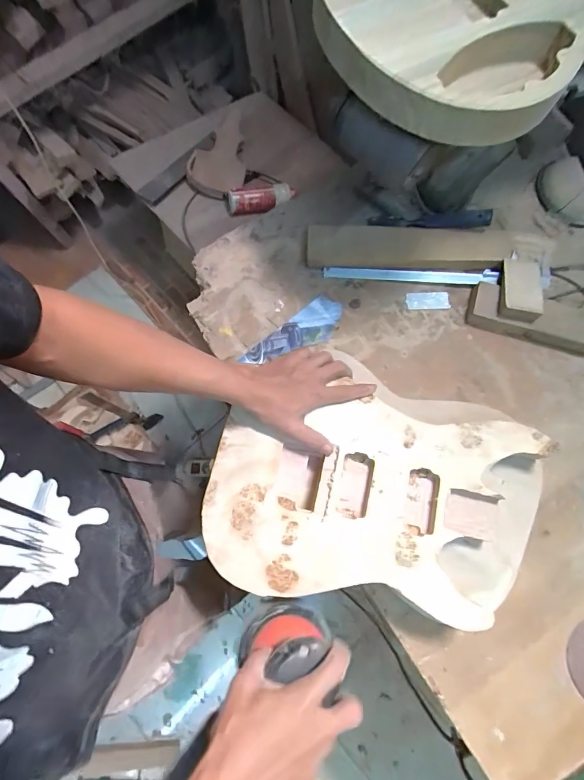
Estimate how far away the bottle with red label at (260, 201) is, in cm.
111.5
